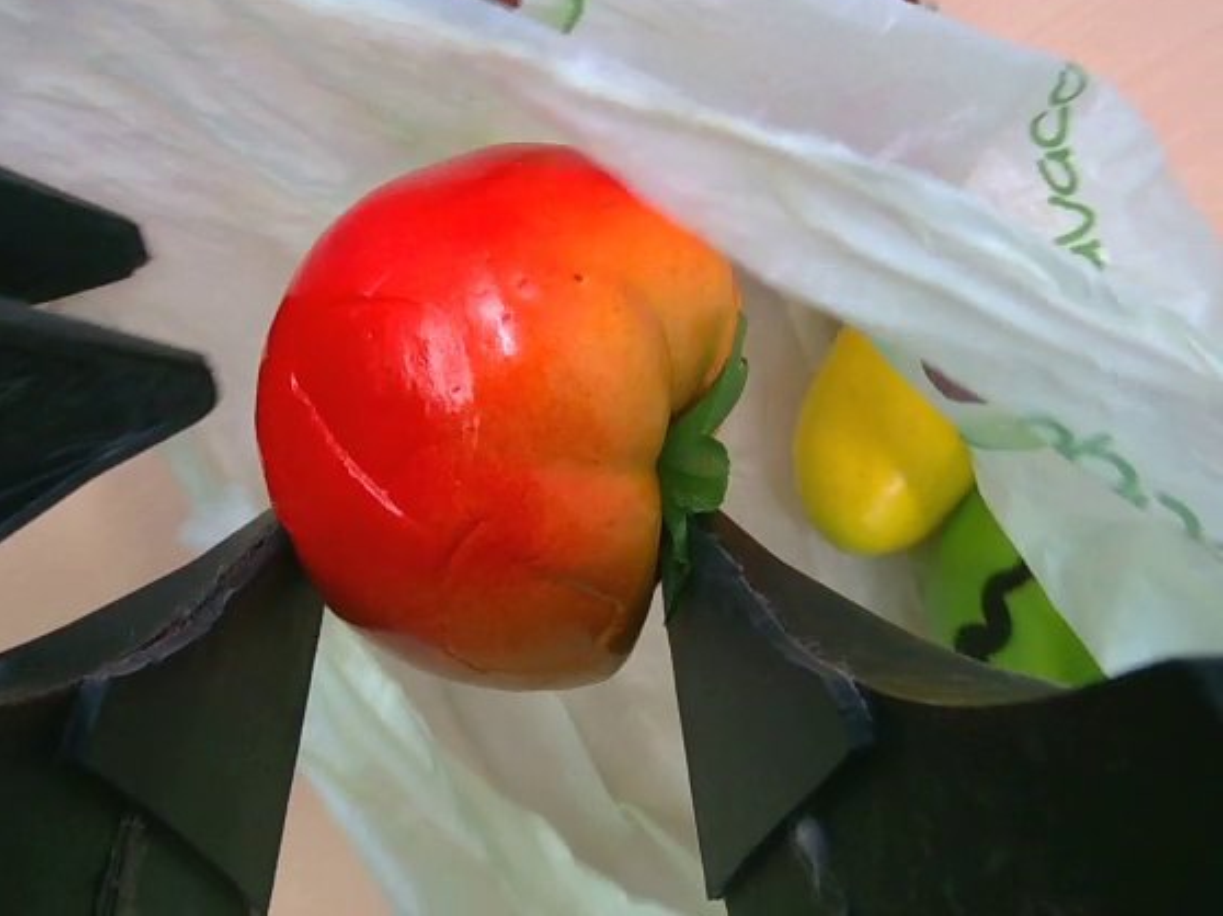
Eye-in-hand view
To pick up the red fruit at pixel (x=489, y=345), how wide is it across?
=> About 0.054 meters.
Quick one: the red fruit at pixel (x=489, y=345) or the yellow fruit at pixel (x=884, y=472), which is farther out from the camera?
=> The yellow fruit, by depth.
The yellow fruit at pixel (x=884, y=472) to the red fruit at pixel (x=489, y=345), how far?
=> Around 0.146 meters.
